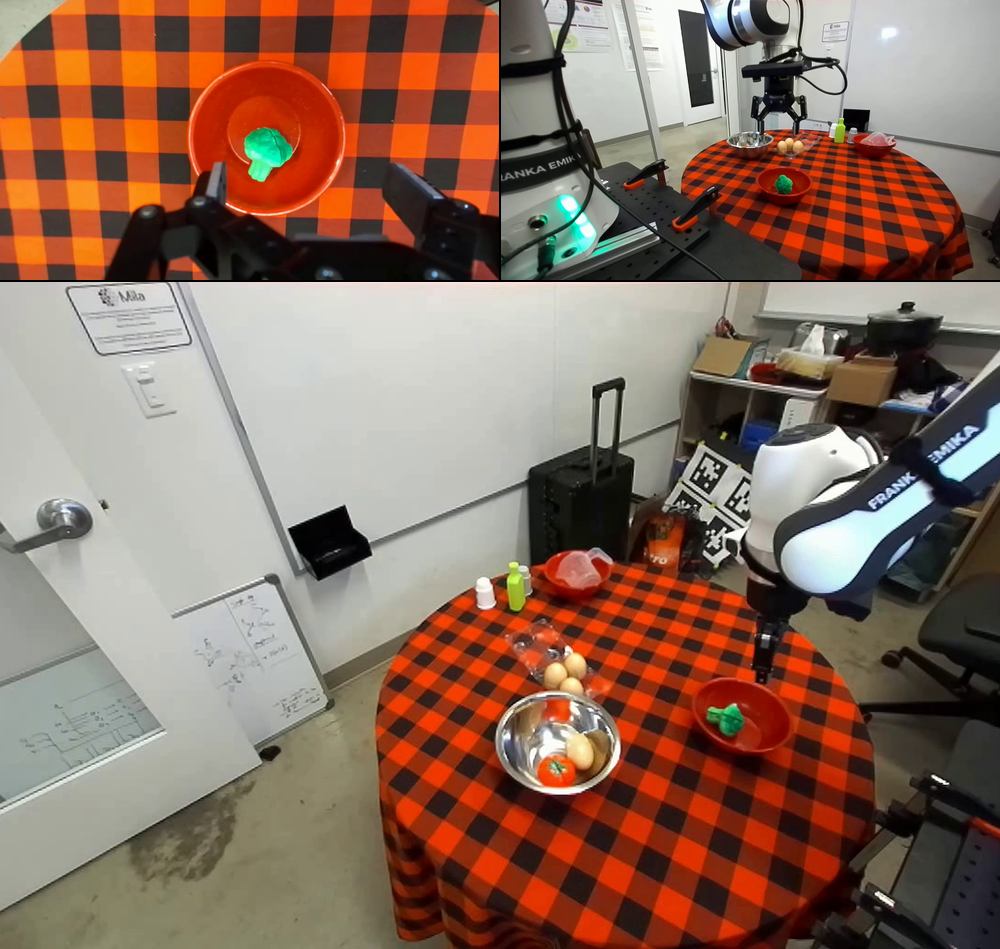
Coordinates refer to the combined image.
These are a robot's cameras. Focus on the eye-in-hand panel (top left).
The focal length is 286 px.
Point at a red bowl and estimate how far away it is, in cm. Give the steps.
Location: (269, 83)
Endpoints: (212, 81), (322, 192)
Size in pixels = sqrt((322 - 212)^2 + (192 - 81)^2) = 156 px
Actual size ≈ 16.2 cm
Depth = focal length * actual size / size in pixels = 286 * 16.2 / 156 = 29.7 cm
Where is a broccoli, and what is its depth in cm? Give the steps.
Location: (268, 149)
Endpoints: (248, 134), (276, 167)
Size in pixels = sqrt((276 - 248)^2 + (167 - 134)^2) = 43 px
Actual size ≈ 4.7 cm
Depth = focal length * actual size / size in pixels = 286 * 4.7 / 43 = 31.3 cm
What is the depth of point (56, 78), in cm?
36.0
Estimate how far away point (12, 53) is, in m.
0.358
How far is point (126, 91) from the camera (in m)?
0.356
